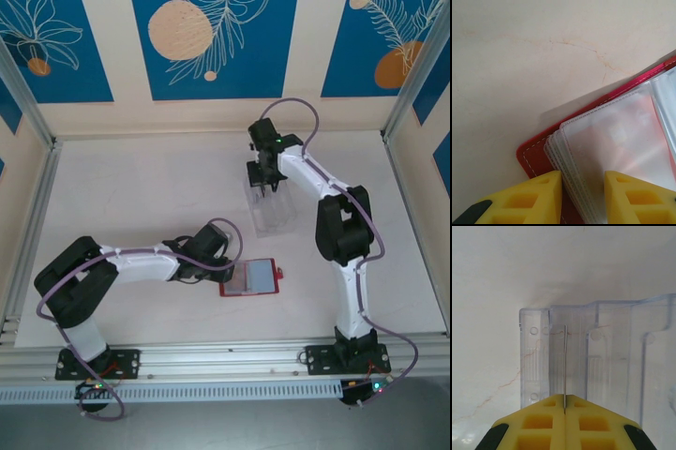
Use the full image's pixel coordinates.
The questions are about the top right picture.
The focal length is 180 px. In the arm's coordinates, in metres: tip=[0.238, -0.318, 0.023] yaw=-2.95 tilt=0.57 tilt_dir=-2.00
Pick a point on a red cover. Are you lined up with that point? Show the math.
Red cover: pixel (536, 156)
Where the gripper would land: (582, 179)
Offset right in the picture ≈ -0.022 m
Offset up in the picture ≈ 0.012 m
Picture right, in the arm's axes = (cos(yaw), sin(yaw)) = (cos(-2.95), sin(-2.95)) = (-0.982, -0.190)
Picture up, in the arm's axes = (-sin(yaw), cos(yaw)) = (0.190, -0.982)
Move = offset right × picture right + offset up × picture up = -0.022 × (-0.982, -0.190) + 0.012 × (0.190, -0.982) = (0.024, -0.008) m
Goal = tip + move = (0.238, -0.318) + (0.024, -0.008) = (0.262, -0.326) m
Length of the move = √(0.024² + (-0.008)²) = 0.025 m
Lined up (within 0.02 m)? 0.025 ≥ 0.02, so no
